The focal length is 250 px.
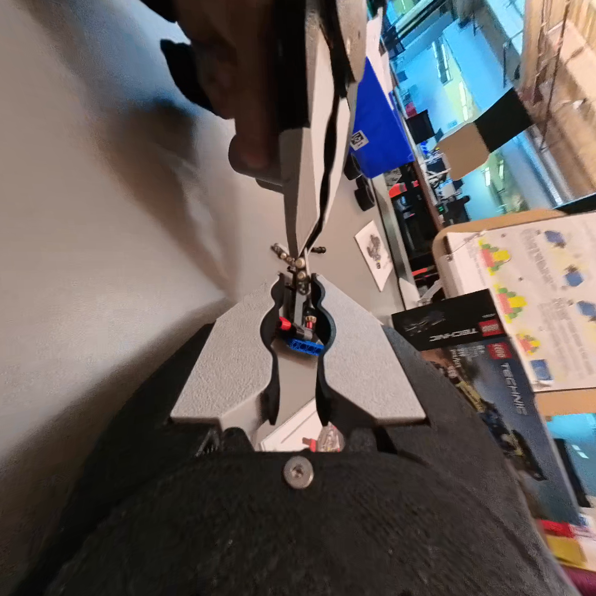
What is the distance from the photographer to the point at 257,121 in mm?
127

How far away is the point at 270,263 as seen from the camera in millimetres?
211

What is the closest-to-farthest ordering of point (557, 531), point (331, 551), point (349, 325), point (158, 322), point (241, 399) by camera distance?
point (331, 551)
point (241, 399)
point (349, 325)
point (158, 322)
point (557, 531)

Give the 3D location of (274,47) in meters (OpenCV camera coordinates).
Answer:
(-0.010, -0.114, 0.113)

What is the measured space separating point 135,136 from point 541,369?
56.8 centimetres

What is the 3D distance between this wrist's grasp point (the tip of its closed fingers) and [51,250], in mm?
112

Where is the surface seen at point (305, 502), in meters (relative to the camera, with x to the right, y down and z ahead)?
(0.001, 0.037, 0.046)

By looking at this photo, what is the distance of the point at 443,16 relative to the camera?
4846 millimetres

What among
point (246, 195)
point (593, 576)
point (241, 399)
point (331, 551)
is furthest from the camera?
point (593, 576)

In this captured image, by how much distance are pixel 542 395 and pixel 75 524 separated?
53.8 centimetres

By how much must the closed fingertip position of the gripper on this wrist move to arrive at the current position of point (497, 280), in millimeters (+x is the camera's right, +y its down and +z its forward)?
(347, -16, 284)

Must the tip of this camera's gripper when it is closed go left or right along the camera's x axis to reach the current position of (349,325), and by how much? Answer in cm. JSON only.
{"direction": "right", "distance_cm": 1.9}

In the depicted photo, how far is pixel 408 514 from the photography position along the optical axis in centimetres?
4.4

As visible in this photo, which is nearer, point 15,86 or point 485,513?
point 485,513

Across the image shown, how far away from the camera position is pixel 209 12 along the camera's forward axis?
0.402 ft

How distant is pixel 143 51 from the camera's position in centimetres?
16.8

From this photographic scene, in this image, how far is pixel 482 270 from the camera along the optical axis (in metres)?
0.445

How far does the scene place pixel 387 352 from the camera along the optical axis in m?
0.082

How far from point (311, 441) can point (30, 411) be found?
0.157 m

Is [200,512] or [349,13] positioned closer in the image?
[200,512]

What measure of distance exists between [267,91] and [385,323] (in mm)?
348

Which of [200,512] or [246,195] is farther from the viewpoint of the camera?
[246,195]

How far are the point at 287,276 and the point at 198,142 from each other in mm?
122

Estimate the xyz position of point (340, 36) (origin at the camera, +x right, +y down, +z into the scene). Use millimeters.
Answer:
(21, -130, 124)

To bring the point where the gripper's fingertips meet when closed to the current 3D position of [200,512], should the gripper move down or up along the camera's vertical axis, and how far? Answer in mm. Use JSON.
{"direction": "down", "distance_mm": 53}

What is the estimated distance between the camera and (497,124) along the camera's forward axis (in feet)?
5.256

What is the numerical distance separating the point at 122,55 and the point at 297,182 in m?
0.144
